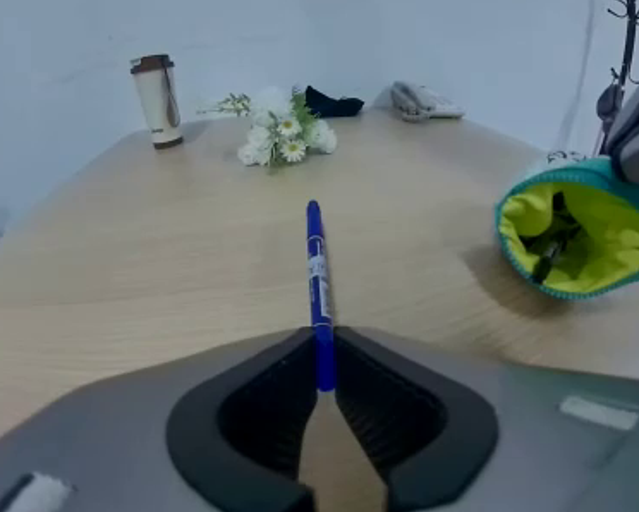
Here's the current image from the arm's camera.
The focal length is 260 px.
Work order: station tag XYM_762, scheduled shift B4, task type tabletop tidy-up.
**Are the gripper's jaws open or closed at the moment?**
Closed, or nearly so

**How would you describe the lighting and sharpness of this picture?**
The scene is evenly lit with a cool bluish tint, and the image is a little soft.

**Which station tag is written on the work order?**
The station tag on the work order is XYM_762.

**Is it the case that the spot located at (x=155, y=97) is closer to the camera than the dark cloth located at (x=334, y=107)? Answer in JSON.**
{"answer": true}

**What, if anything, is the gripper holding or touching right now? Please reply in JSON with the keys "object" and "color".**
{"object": "pen or marker", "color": "blue"}

